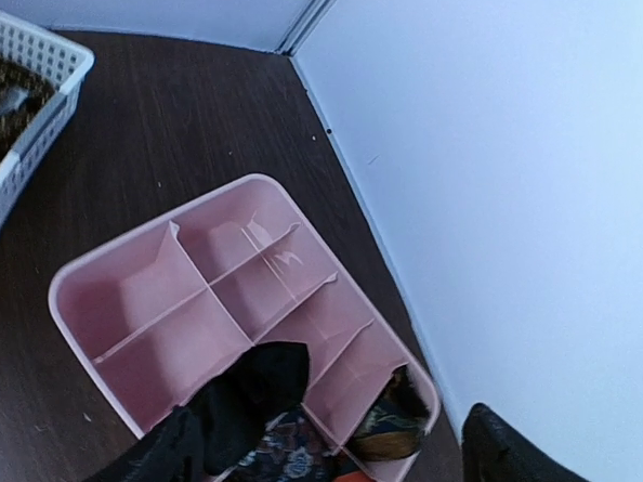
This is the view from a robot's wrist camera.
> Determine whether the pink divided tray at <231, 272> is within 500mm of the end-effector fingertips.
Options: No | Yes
Yes
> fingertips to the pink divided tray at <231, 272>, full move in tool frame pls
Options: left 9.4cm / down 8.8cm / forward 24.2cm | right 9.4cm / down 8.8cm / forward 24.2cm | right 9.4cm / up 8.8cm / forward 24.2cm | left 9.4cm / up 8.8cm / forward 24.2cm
left 9.4cm / down 8.8cm / forward 24.2cm
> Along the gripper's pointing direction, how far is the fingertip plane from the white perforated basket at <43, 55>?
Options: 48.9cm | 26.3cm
26.3cm
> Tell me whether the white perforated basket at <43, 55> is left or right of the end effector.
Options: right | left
left
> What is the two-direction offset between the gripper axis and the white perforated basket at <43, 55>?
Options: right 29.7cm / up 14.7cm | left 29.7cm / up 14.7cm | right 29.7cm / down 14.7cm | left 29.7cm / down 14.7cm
left 29.7cm / up 14.7cm
